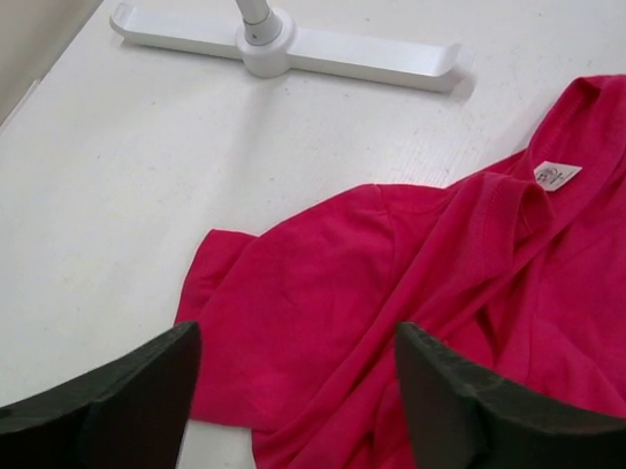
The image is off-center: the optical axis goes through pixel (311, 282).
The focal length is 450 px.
Prompt: Could you estimate how far the label is from the gripper's fingertips in each direction? Please give signed x, y, z in inches, where the axes are x right, y down, z forward.
Response: (6.8, -3.5, 6.2)

